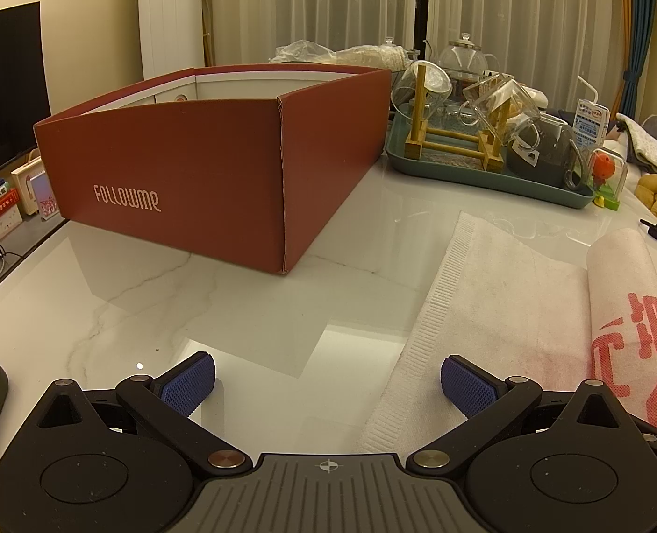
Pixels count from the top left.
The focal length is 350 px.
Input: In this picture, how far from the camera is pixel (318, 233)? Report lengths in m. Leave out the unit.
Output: 0.260
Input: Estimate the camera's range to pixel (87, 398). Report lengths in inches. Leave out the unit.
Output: 3.0
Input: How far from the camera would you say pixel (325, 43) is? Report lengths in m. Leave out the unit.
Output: 1.841
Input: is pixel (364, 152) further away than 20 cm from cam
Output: yes
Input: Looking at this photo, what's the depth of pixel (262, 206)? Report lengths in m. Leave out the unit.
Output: 0.190
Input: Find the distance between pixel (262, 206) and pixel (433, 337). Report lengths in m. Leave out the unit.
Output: 0.115
